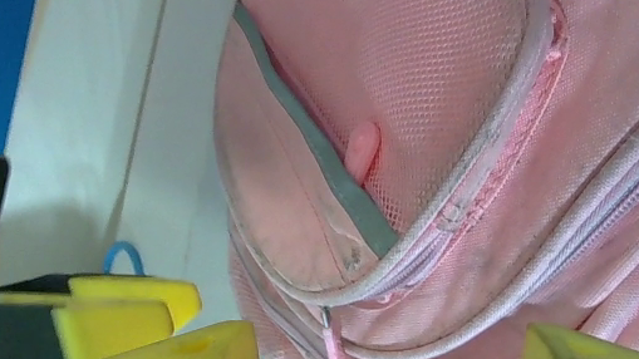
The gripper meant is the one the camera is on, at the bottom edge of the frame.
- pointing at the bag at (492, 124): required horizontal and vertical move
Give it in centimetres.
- right 2.8 centimetres and up 2.2 centimetres
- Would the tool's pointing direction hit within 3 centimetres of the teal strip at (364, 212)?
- yes
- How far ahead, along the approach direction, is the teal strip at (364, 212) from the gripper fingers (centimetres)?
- 6.8 centimetres
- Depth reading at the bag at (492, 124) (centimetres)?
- 13.6 centimetres
